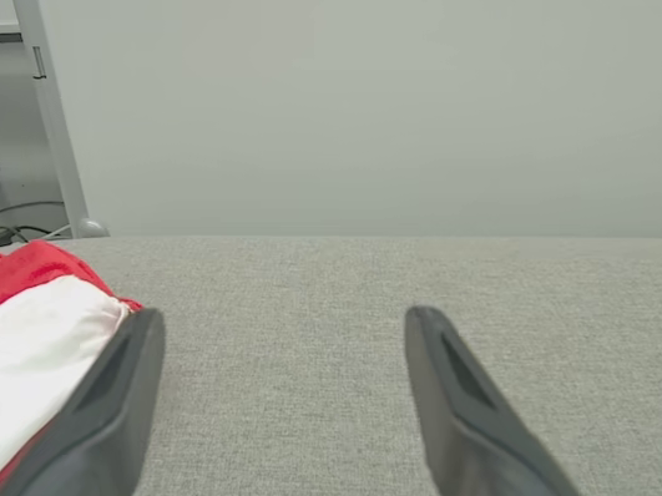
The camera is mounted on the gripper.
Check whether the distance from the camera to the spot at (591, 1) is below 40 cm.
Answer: no
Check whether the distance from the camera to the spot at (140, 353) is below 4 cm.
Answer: no
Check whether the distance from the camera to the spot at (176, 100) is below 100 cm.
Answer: yes
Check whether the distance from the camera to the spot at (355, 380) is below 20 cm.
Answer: no
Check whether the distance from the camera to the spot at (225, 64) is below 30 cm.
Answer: no
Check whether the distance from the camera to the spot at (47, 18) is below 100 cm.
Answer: yes
